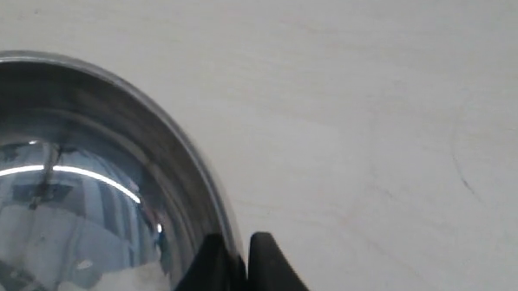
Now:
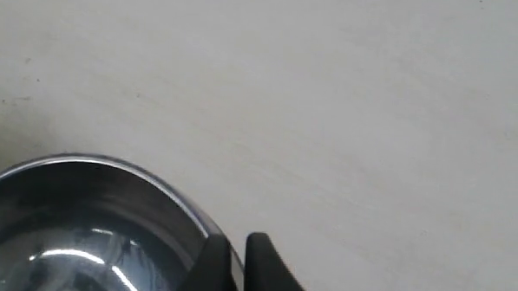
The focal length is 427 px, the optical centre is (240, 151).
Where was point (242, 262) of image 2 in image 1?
on the gripper
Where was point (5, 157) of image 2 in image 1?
out of view
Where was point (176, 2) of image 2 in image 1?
out of view
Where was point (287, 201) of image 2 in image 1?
[232, 74]
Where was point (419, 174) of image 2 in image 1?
[381, 4]
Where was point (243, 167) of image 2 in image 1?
[172, 49]
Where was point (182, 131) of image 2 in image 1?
[90, 24]
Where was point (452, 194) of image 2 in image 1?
[423, 17]
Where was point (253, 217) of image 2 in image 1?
[196, 103]
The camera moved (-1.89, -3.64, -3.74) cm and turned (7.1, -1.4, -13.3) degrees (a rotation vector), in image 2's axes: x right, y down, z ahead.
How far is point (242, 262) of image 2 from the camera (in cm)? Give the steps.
Match in image 1: it moves with the camera, so can't triangulate
Depth ~ 10.2 cm
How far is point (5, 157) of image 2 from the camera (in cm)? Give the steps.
Match in image 1: out of view, so can't triangulate
Depth ~ 25.0 cm
